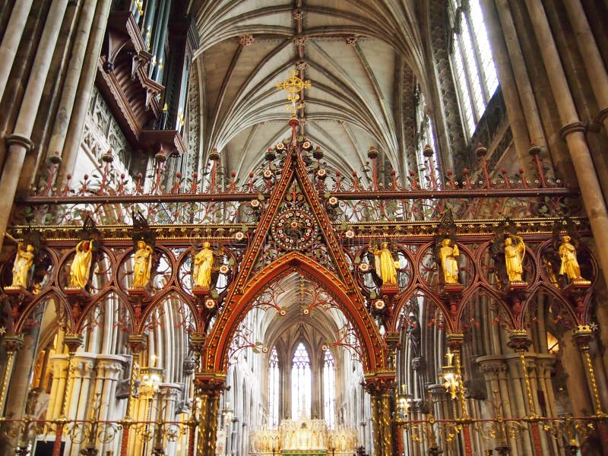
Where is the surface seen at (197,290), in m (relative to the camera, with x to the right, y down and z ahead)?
(-1.35, 0.80, 6.96)

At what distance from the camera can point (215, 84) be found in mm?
23375

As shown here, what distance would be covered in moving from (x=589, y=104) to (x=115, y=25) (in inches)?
333

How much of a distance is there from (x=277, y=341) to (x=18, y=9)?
40.1 m

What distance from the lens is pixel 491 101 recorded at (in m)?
12.0

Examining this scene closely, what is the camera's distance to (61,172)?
8148 millimetres

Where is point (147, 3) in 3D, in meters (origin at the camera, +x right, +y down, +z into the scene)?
(-3.96, -5.69, 13.87)

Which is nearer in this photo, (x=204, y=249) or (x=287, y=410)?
(x=204, y=249)

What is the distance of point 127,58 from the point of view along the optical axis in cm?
1151

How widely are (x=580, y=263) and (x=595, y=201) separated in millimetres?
850

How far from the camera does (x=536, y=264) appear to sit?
281 inches

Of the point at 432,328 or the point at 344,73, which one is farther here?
the point at 344,73

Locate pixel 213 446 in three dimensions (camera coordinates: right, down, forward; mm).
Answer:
(-1059, 2569, 6430)

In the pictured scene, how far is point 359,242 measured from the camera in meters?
7.51

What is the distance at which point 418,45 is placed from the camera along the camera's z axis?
17.8 m

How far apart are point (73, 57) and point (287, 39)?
581 inches

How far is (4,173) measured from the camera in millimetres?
7391

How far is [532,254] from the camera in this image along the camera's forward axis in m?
7.16

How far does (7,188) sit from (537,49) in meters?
8.41

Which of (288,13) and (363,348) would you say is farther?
(288,13)

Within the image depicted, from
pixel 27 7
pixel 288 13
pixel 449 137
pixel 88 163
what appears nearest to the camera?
pixel 27 7

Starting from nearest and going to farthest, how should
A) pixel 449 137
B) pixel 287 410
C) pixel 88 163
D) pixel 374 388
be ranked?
pixel 374 388 → pixel 88 163 → pixel 449 137 → pixel 287 410

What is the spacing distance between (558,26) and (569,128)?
76.7 inches
